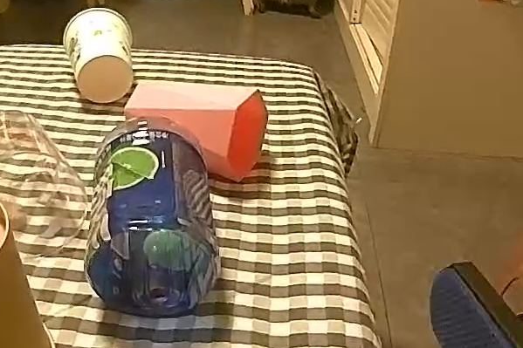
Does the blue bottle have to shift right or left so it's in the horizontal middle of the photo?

right

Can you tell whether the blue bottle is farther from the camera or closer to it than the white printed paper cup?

closer

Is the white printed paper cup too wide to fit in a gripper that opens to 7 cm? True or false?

false

